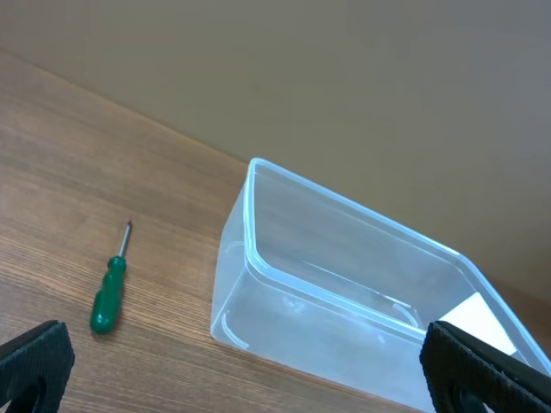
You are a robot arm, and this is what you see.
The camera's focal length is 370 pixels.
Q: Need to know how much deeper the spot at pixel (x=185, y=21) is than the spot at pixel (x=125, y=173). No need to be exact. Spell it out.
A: nine centimetres
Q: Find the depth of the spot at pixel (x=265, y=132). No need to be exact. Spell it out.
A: sixty-one centimetres
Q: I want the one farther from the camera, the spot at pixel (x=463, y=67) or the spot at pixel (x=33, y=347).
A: the spot at pixel (x=463, y=67)
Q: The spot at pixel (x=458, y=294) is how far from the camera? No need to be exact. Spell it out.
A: forty-five centimetres
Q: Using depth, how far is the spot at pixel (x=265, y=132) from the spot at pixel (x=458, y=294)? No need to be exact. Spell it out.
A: thirty-six centimetres
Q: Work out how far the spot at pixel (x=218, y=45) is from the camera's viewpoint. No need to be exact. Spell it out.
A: fifty-four centimetres
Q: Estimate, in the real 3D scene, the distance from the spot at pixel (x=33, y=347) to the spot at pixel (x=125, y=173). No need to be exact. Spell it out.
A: thirty-eight centimetres
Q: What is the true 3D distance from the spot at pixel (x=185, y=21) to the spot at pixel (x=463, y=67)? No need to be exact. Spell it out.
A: forty-one centimetres
